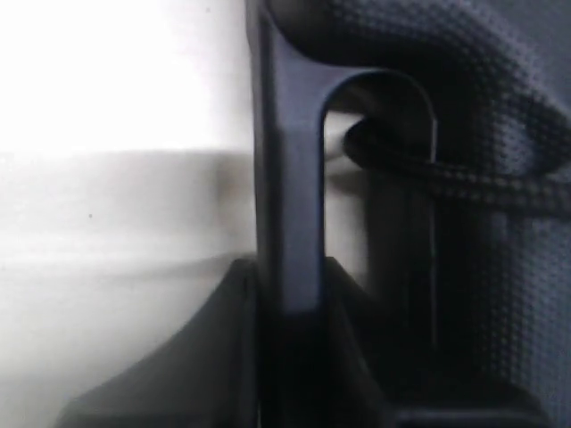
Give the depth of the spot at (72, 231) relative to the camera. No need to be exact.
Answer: ~13 centimeters
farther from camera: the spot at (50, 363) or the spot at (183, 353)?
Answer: the spot at (50, 363)
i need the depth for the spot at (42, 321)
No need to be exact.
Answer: ~13 centimeters
